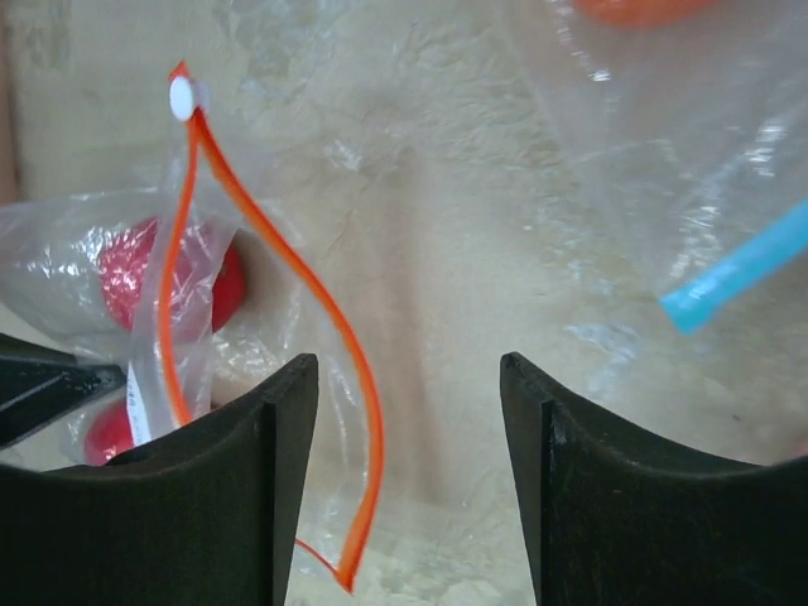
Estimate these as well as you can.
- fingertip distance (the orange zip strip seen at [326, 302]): 14.3 cm
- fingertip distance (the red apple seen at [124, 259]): 19.7 cm
